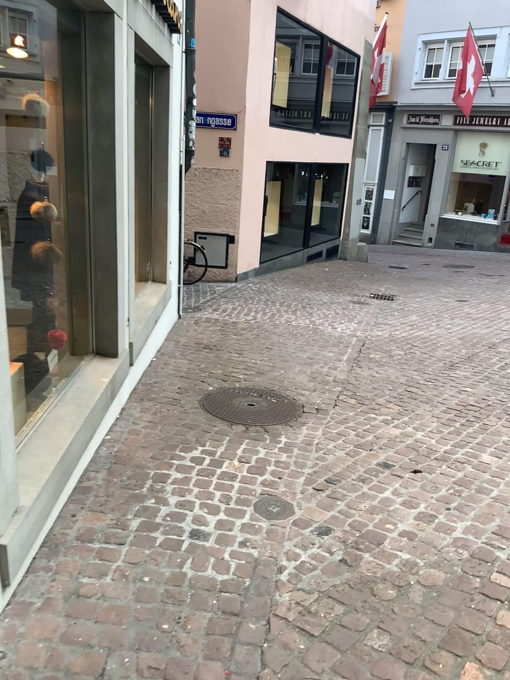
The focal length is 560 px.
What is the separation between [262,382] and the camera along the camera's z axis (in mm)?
4402

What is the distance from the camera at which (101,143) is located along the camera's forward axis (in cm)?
313

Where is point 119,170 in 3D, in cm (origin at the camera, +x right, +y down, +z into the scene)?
(-78, -95, 329)

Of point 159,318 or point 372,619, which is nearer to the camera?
point 372,619

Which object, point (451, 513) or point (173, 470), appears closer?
point (451, 513)

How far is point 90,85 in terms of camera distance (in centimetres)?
305

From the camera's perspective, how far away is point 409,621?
1940 millimetres

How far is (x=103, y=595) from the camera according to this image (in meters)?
2.02

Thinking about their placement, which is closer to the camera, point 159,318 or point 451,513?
point 451,513

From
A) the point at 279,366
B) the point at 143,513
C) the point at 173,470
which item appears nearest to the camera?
the point at 143,513

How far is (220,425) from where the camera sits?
11.7 feet

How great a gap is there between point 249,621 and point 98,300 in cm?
210

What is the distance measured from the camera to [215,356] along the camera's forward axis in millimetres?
4926

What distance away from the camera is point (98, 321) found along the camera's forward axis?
3.45m

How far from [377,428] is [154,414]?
4.72ft

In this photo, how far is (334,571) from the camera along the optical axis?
7.29 feet

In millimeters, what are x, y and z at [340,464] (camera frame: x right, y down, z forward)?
(475, 731, 3121)

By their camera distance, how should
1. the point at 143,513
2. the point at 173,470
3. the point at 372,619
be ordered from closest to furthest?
the point at 372,619
the point at 143,513
the point at 173,470

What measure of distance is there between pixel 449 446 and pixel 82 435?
207cm

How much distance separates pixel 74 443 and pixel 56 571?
1.99 feet

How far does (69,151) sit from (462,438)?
285 cm

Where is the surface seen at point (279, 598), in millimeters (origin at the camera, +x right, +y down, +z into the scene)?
(92, 976, 2080)

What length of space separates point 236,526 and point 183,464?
1.99 feet
